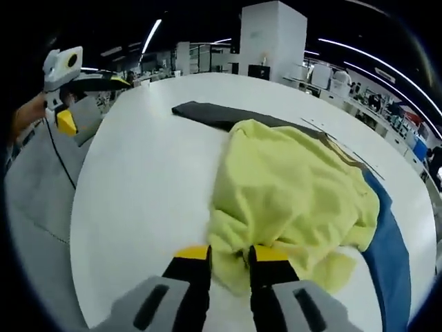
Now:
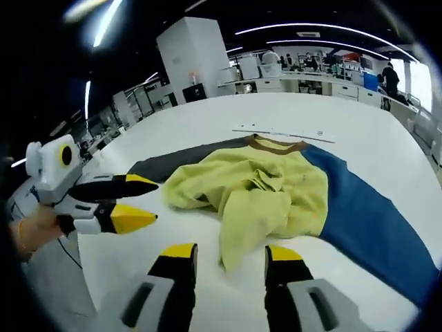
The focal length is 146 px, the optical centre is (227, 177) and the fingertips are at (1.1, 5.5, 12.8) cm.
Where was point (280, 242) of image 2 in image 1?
[334, 246]
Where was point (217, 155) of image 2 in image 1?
[290, 131]
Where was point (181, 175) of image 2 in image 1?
[249, 129]
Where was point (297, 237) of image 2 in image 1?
[347, 247]
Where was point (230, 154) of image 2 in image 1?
[303, 137]
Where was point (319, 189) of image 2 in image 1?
[372, 211]
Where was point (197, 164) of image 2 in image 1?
[269, 128]
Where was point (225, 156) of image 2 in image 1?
[298, 136]
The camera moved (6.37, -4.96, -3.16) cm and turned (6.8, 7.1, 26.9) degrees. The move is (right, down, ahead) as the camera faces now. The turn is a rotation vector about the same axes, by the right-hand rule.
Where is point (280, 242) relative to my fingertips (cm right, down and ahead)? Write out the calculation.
In image 1: (334, 246)
Lens distortion: too large to triangulate
Depth ≈ 15.6 cm
Right of the camera ≈ 6.4 cm
Down from the camera ≈ 7.8 cm
Offset = (right, down, depth) − fingertips = (6.4, 7.8, 15.6) − (1.1, 5.5, 12.8) = (5.3, 2.3, 2.8) cm
Would closing now pinch that exact spot? no
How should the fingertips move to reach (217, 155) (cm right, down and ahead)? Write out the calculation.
In image 1: (290, 131)
Lens distortion: too large to triangulate
Depth ≈ 31.3 cm
Right of the camera = (x − centre x) × depth / focal length = (217 − 227) × 31.3 / 146 = -2.1 cm
Down from the camera = (y − centre y) × depth / focal length = (155 − 177) × 31.3 / 146 = -4.7 cm
Offset = (right, down, depth) − fingertips = (-2.1, -4.7, 31.3) − (1.1, 5.5, 12.8) = (-3.2, -10.2, 18.5) cm
Would closing now pinch that exact spot? no
